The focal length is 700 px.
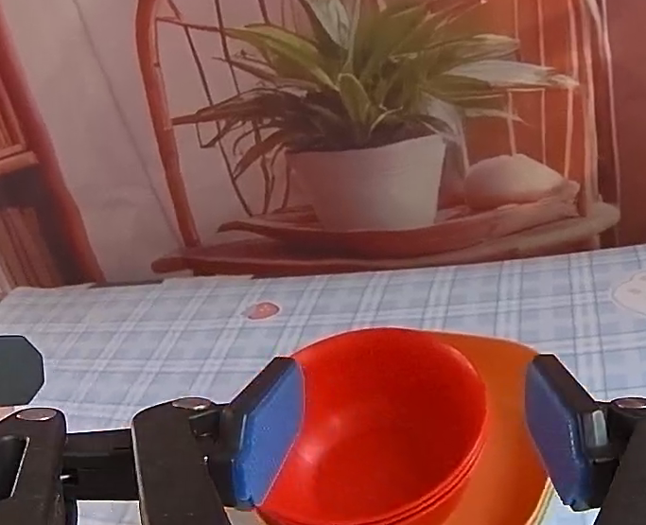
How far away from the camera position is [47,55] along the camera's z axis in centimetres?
66.2

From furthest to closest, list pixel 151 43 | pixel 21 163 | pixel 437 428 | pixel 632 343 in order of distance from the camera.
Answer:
pixel 21 163 → pixel 151 43 → pixel 632 343 → pixel 437 428

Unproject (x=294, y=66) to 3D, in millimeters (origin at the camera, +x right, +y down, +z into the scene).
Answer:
(-27, -173, 614)

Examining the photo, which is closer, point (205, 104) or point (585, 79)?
point (585, 79)

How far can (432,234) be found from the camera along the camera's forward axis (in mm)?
672

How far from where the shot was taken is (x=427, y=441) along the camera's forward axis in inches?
14.03

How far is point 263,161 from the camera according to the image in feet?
2.216

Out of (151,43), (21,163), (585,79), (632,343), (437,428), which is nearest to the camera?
(437,428)

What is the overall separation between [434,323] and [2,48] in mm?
521

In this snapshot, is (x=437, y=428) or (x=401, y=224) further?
(x=401, y=224)

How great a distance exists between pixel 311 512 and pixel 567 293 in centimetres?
25.4

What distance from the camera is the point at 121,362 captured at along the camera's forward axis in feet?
1.835

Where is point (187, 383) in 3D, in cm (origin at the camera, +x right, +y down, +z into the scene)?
(-10.1, 9.0, 51.5)

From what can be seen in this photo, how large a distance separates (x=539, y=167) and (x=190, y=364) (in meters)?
0.353

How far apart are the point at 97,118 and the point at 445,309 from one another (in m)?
0.408

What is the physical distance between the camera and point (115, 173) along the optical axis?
2.378 feet

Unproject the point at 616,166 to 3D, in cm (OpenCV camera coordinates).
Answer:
(27.0, -8.7, 61.0)

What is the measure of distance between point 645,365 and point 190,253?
50.3 centimetres

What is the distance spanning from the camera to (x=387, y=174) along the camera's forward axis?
0.650 meters

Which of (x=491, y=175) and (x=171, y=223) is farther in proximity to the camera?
(x=171, y=223)

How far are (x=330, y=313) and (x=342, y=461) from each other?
0.193 meters

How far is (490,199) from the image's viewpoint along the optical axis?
25.48 inches

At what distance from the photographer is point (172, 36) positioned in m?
0.622
